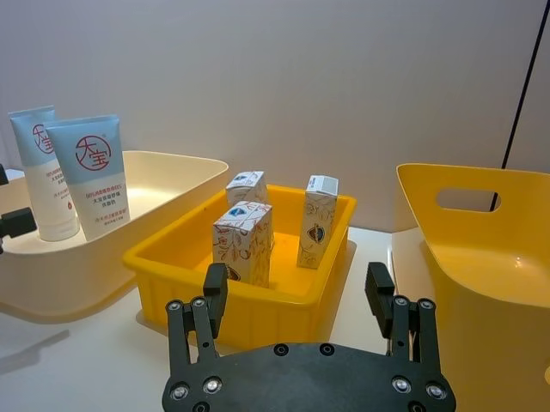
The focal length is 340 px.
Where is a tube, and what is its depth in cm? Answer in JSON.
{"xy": [48, 192], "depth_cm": 43.6}
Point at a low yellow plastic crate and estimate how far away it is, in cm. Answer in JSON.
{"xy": [295, 311], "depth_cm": 24.7}
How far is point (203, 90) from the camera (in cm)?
54.4
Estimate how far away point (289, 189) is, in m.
0.481
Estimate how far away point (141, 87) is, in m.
0.585
